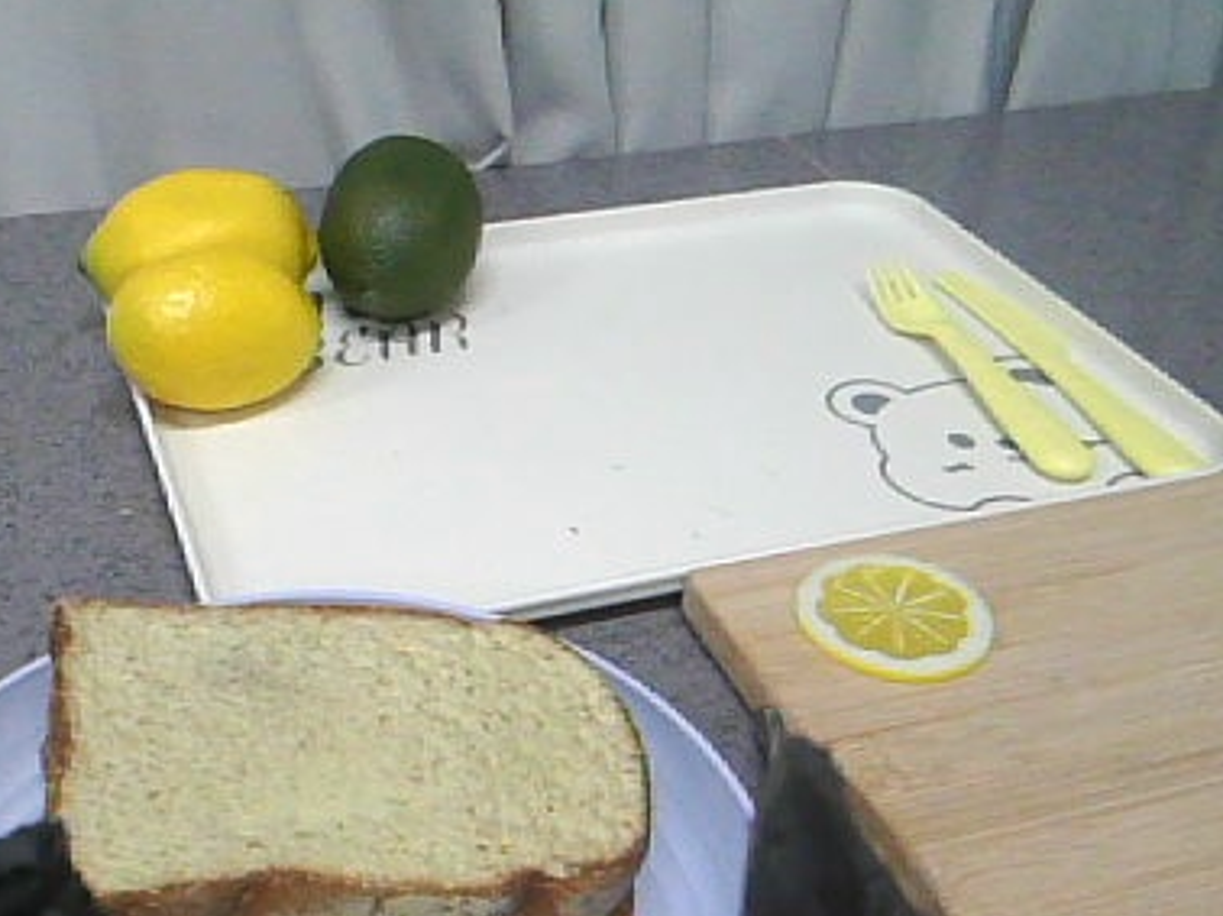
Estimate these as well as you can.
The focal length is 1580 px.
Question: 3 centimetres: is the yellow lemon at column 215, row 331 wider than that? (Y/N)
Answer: Y

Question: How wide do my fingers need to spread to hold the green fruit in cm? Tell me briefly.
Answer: 6.3 centimetres, roughly.

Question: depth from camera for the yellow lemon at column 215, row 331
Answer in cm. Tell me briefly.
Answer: Approximately 56.2 centimetres.

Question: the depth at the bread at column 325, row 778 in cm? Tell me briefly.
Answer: 36.0 centimetres from the camera.

